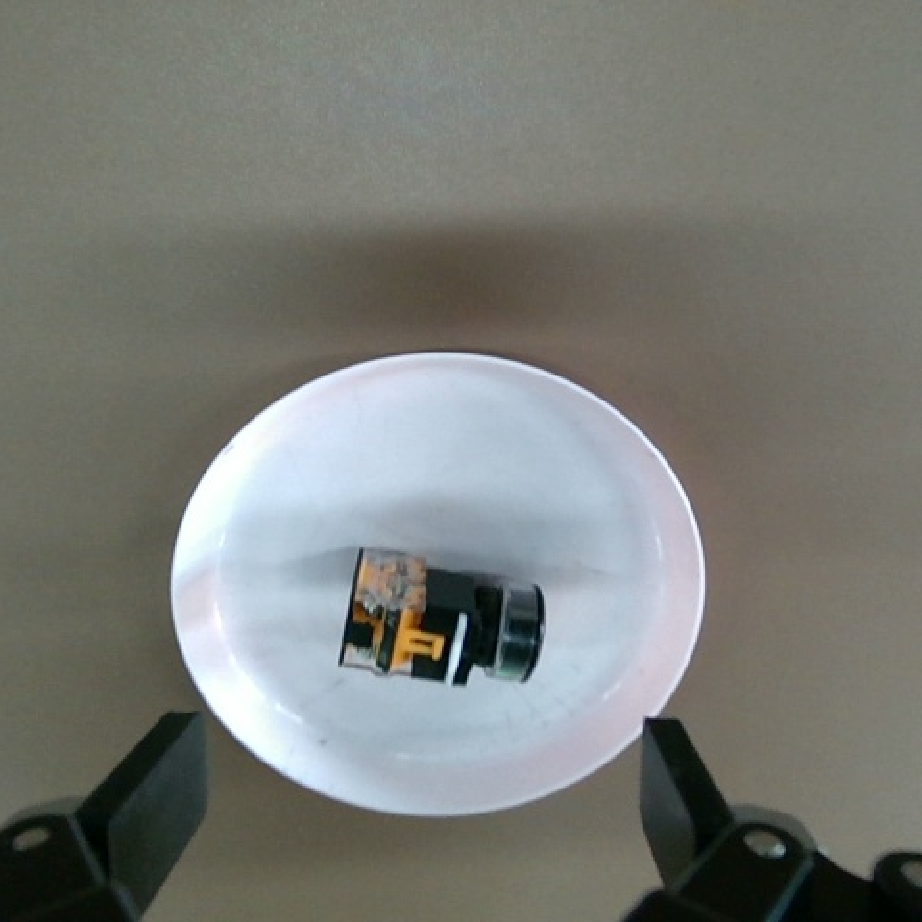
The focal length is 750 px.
Q1. From what you can see on screen, is the switch at (436, 621) up or down from the plate at (436, 433)?
a) down b) up
A1. a

Q2. If the gripper travels 0.1 m the way it's pointing, do its fingertips stop short of the point level with the switch at (436, 621)?
a) Yes b) No
A2. b

